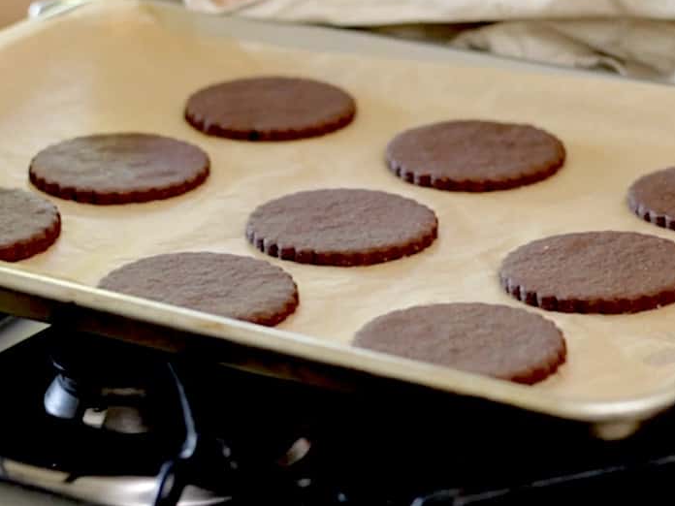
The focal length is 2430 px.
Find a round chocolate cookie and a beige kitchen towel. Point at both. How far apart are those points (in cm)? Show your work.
Round chocolate cookie: pixel (470, 339), depth ≈ 91.0 cm
Beige kitchen towel: pixel (567, 10), depth ≈ 115.0 cm
Gap across the image ≈ 15.1 cm
Depth gap = 115.0 - 91.0 = 24.0 cm
Straight-line distance = √(gap across the image² + depth gap²) = √(15.1² + 24.0²) = 28.4 cm
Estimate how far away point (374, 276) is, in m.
1.002
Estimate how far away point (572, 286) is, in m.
0.968
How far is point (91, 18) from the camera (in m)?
1.198
